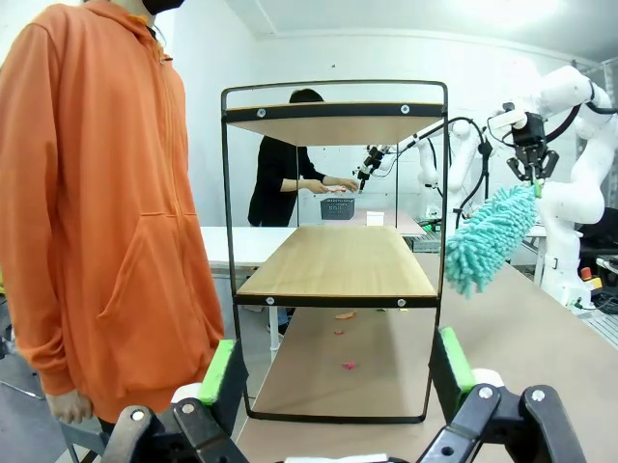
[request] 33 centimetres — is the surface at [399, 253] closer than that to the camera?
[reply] nope
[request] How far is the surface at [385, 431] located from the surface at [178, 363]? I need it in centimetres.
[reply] Best guess: 31.7 centimetres.
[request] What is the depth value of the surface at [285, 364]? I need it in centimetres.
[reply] The depth is 49.5 centimetres.
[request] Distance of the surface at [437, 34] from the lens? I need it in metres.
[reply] Somewhere near 3.132 metres.
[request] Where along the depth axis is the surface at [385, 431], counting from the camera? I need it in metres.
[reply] Depth: 0.346 metres.
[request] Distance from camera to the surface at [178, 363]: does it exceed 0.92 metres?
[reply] nope
